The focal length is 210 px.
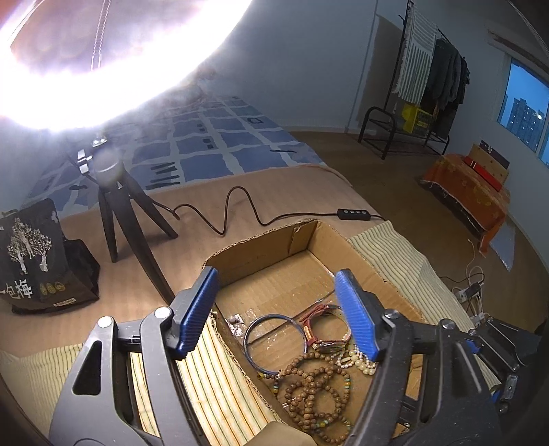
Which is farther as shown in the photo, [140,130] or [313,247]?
[140,130]

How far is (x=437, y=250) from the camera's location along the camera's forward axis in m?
0.824

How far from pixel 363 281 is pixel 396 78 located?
178.6 centimetres

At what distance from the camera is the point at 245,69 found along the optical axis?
117.0cm

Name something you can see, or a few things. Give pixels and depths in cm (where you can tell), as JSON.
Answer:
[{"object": "black tripod", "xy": [116, 213], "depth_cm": 16.4}, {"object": "glaring ring light", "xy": [120, 79]}, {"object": "box", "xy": [260, 247], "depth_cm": 24.6}, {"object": "bangle", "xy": [274, 341]}]

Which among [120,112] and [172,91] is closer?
[120,112]

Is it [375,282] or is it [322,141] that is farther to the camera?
[322,141]

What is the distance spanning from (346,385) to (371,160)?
159.7 centimetres

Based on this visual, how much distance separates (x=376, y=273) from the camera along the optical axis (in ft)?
0.722

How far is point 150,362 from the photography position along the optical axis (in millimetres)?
47

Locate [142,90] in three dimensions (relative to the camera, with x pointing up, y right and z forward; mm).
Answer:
(99, -104, 120)

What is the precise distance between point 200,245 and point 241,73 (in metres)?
1.344

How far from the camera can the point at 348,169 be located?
4.250 feet

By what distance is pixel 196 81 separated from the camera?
72.3cm

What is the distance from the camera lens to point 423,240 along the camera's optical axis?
34.18 inches

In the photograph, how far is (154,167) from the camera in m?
0.464

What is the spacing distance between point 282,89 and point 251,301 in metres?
1.565

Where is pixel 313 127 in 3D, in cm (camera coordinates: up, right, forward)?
(78.7, 34.3, 174.0)
